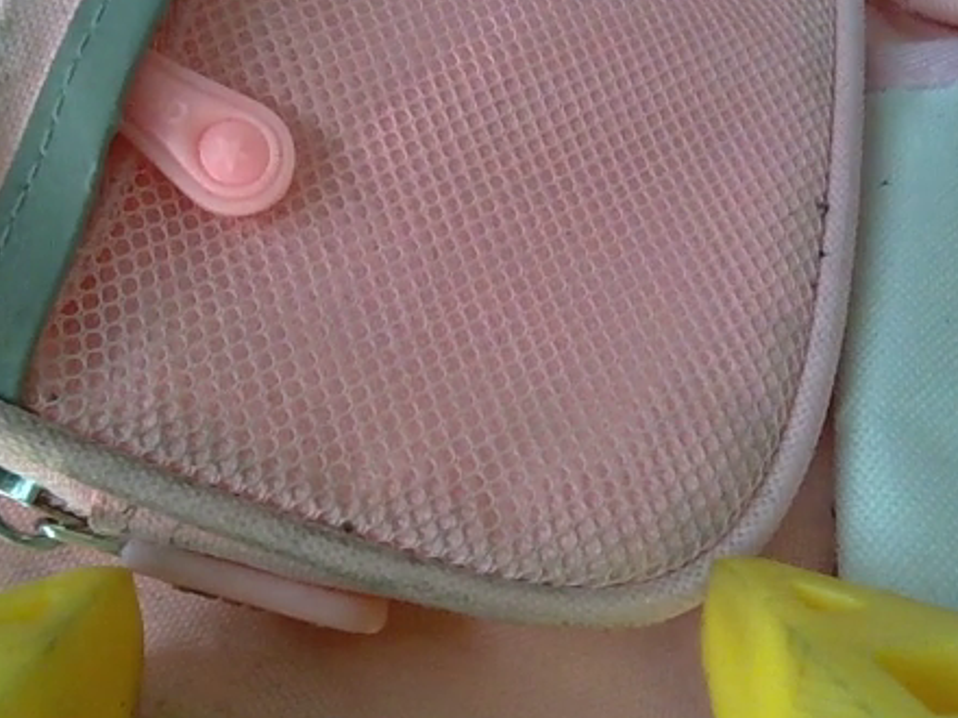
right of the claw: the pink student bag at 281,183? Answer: no
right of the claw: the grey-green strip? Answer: no
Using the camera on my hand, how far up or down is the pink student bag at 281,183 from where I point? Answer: It's 4 cm up.
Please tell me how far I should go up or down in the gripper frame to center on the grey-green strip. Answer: Approximately 4 cm up.
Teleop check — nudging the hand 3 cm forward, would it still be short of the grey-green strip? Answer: no
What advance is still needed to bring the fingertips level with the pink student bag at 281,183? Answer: 3 cm more.
